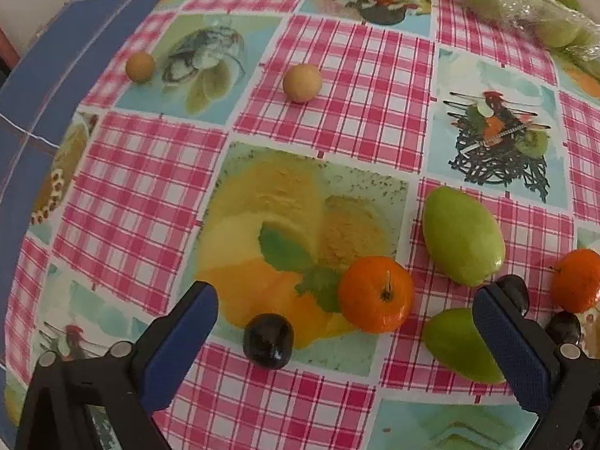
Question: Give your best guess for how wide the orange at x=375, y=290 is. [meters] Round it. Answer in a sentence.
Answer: I'd say 0.04 meters.

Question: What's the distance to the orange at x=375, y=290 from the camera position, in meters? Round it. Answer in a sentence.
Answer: Its depth is about 0.13 meters.

